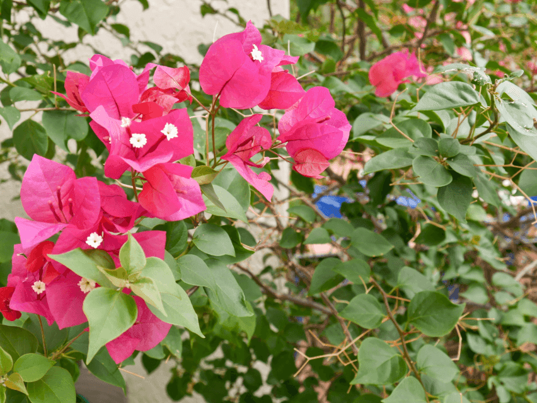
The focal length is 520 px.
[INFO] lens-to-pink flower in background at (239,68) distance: 26.3 cm.
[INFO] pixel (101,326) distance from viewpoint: 21.0 cm.
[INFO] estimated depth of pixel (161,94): 27.5 cm.
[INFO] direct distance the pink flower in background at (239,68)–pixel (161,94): 4.5 cm.
